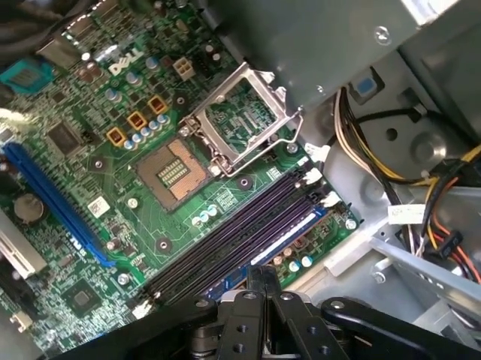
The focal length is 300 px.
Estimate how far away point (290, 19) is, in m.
0.129
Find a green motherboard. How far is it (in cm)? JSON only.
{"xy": [79, 127], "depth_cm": 21.1}
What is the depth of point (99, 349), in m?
0.079
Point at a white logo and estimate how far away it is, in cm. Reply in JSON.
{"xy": [132, 56], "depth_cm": 21.1}
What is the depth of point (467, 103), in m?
0.204
